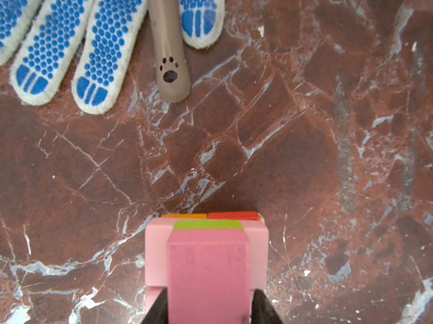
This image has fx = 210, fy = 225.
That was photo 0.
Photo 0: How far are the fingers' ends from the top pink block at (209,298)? About 0.9 inches.
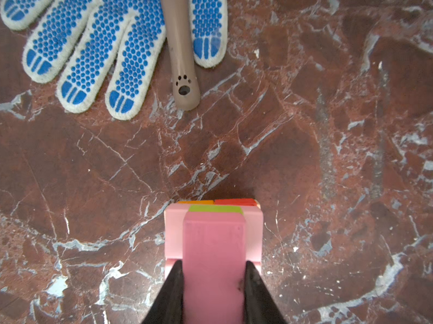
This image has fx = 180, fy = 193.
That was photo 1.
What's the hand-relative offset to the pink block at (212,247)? Right 0.1 inches, then up 0.7 inches, then back 0.1 inches.
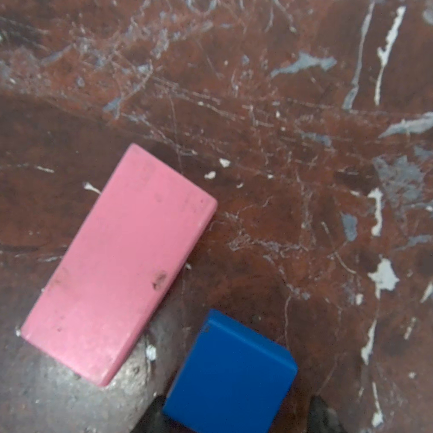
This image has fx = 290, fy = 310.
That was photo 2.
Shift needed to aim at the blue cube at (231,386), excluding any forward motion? Left 0.0 inches, then up 0.8 inches.
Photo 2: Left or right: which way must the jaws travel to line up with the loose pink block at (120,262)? Left.
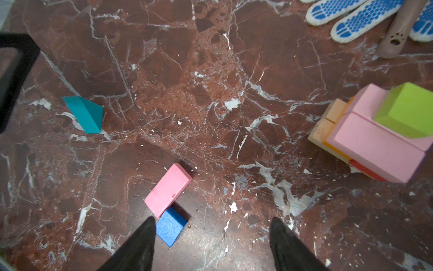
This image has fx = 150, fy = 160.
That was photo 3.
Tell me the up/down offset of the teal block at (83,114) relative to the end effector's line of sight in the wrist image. Up 0.5 inches.
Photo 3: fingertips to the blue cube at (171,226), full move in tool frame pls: Left 1.8 inches, then down 3.4 inches, then forward 2.3 inches.
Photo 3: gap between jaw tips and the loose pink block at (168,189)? About 4.4 inches.
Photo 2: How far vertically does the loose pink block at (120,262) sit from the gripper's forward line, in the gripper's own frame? Up 1.8 inches.
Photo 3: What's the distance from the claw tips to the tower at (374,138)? About 6.1 inches.
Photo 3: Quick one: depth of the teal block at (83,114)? About 9.0 inches.
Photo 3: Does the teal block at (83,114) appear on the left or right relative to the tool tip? Left.
